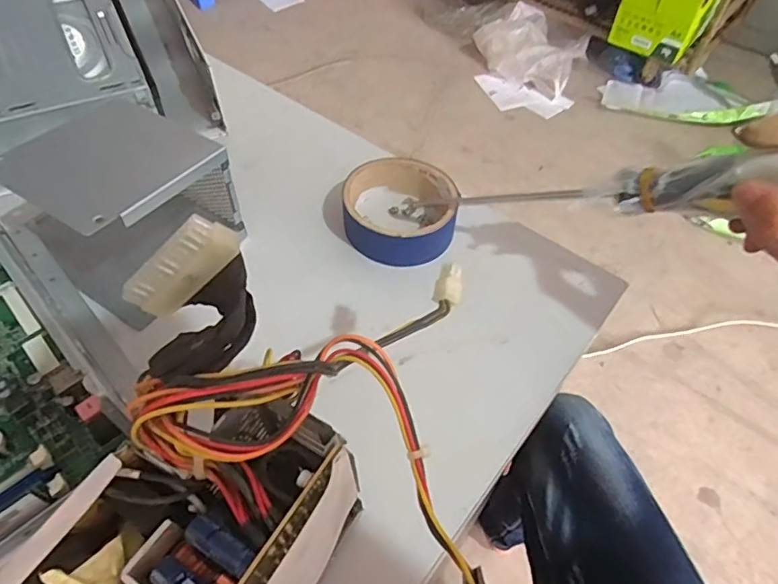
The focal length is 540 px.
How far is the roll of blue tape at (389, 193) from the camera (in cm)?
41.9
